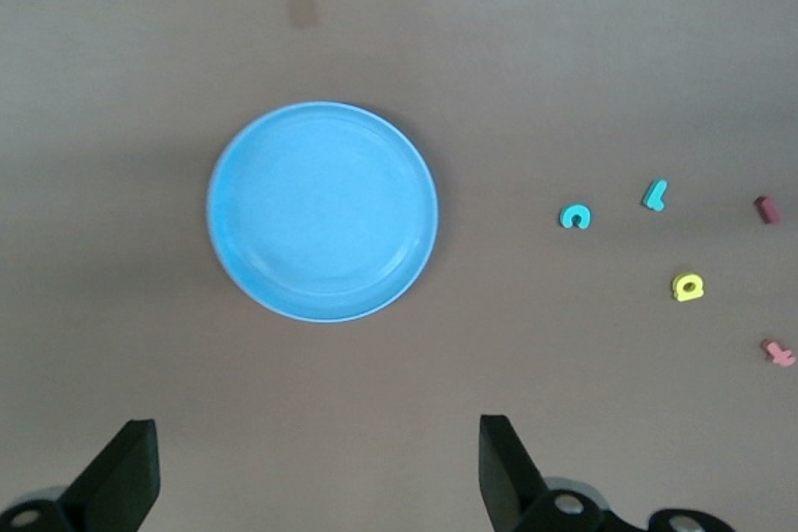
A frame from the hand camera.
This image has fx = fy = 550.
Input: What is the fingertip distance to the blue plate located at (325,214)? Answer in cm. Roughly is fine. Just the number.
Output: 33
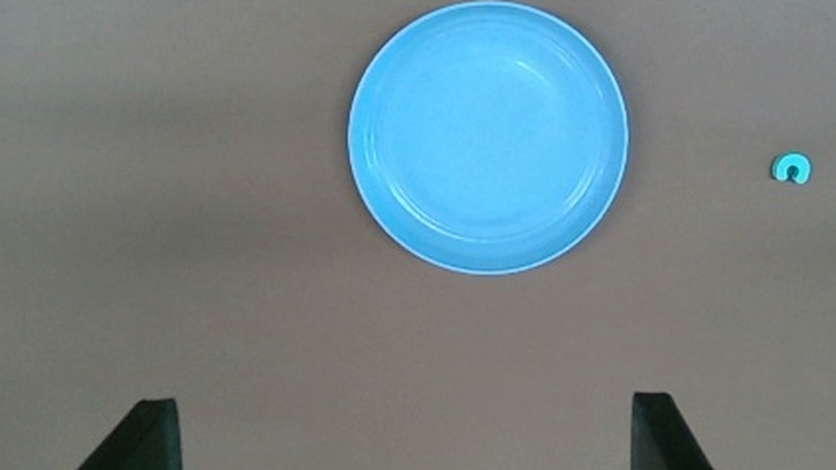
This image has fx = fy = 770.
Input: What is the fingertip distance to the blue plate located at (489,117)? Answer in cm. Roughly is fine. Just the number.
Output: 40
